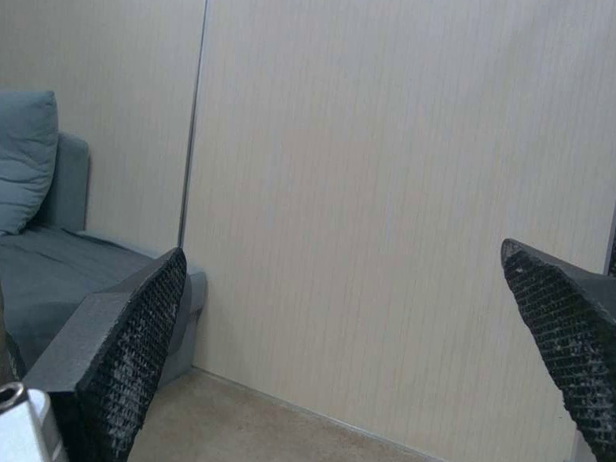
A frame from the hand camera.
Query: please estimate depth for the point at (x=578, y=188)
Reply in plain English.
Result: From the lens, the point at (x=578, y=188) is about 37.3 in away.
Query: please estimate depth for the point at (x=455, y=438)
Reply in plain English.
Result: From the lens, the point at (x=455, y=438) is about 43.9 in away.
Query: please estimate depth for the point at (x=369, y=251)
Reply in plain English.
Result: From the lens, the point at (x=369, y=251) is about 45.4 in away.
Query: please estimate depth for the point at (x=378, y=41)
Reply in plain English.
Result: From the lens, the point at (x=378, y=41) is about 43.1 in away.
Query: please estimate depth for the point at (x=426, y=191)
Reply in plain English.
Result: From the lens, the point at (x=426, y=191) is about 42.7 in away.
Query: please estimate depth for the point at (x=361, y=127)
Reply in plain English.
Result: From the lens, the point at (x=361, y=127) is about 44.6 in away.
